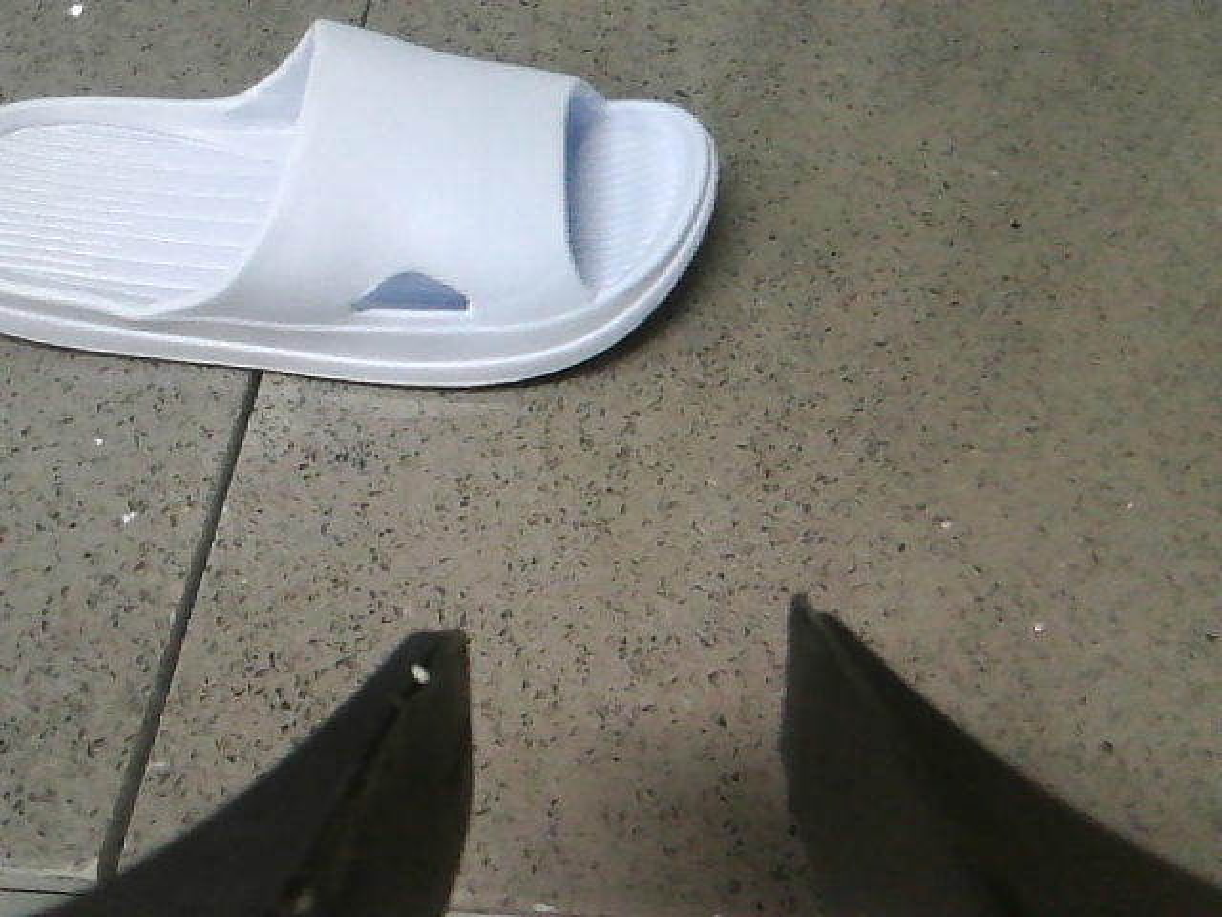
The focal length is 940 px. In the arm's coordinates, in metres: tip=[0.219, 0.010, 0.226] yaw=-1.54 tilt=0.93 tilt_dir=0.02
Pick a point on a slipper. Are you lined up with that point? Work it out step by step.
Slipper: pixel (401, 214)
Spot straight below the gripper: (625, 853)
Gap right in the picture ≈ -0.056 m
Gap up in the picture ≈ 0.150 m
Picture right, in the arm's axes = (cos(yaw), sin(yaw)) = (cos(-1.54), sin(-1.54)) = (0.031, -1.000)
Picture up, in the arm's axes = (-sin(yaw), cos(yaw)) = (1.000, 0.031)
Move = gap right * picture right + gap up * picture up = -0.056 * (0.031, -1.000) + 0.150 * (1.000, 0.031) = (0.148, 0.061) m
Target = tip + move = (0.219, 0.010) + (0.148, 0.061) = (0.367, 0.071) m
Length of the move = sqrt(0.148^2 + 0.061^2) = 0.160 m
Lined up (within 0.02 m)? 0.160 >= 0.02, so no
